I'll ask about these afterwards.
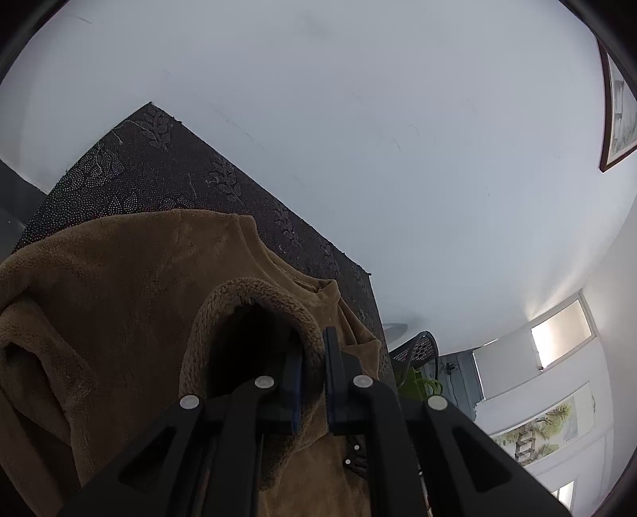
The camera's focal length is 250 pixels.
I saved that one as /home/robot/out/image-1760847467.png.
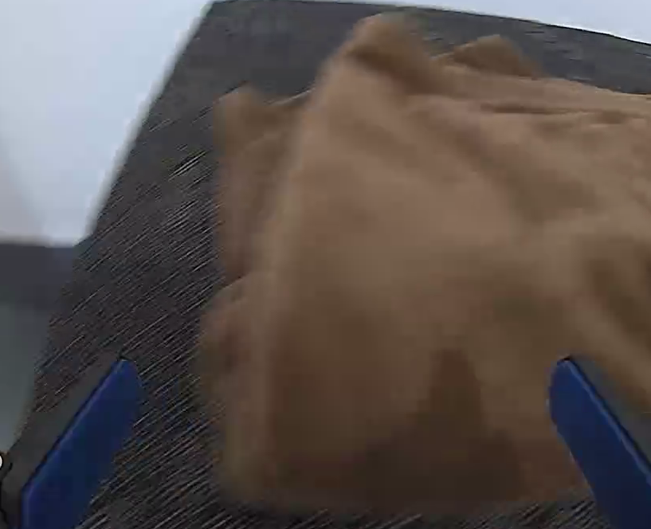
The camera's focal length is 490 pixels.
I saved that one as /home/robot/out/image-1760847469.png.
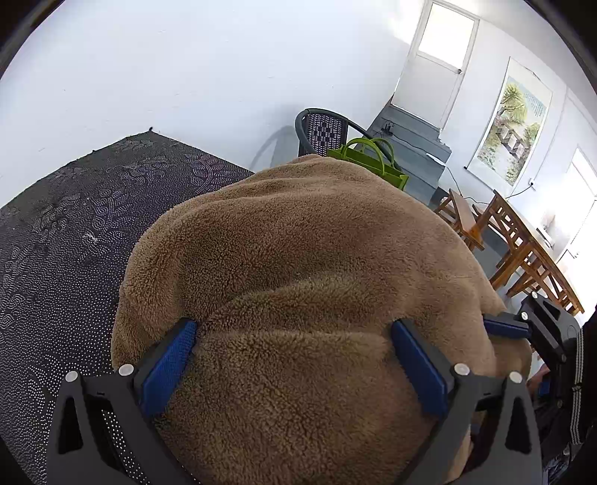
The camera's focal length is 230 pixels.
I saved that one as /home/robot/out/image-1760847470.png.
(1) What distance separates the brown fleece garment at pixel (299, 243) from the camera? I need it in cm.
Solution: 10.8 centimetres
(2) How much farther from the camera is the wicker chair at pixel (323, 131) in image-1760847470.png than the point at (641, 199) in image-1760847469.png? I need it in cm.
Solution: 86.0 centimetres
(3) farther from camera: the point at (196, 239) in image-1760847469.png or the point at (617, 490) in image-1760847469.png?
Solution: the point at (196, 239) in image-1760847469.png
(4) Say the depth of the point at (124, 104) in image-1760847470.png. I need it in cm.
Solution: 32.1 centimetres
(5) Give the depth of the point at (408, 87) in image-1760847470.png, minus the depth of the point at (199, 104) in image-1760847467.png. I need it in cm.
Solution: 184.1 centimetres
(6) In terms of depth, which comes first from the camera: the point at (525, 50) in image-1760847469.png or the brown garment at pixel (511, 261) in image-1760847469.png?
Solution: the brown garment at pixel (511, 261) in image-1760847469.png
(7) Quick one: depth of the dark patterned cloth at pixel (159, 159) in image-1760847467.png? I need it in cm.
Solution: 27.1 centimetres
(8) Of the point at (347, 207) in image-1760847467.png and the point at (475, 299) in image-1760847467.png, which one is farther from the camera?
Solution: the point at (475, 299) in image-1760847467.png
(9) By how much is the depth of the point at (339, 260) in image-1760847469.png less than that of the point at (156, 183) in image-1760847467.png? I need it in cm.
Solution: 8.9 centimetres
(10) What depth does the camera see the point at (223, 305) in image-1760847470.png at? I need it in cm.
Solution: 9.5 centimetres
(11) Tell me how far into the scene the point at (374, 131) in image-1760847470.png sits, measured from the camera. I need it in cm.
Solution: 254.4 centimetres
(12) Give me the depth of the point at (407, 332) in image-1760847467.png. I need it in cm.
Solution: 141.2 centimetres
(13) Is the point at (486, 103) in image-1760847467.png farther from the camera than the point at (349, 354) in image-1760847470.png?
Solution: yes
